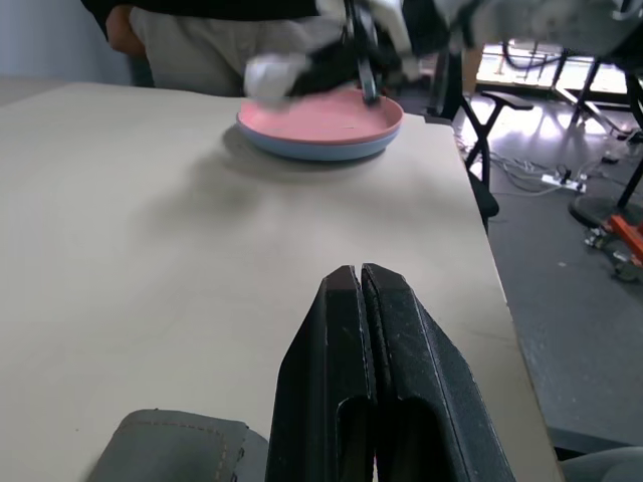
> Locate the blue plate with one point. Don't guess: give 'N/A' if it isn't shown.
(301, 145)
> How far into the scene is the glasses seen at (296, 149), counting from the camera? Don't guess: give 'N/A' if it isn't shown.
N/A
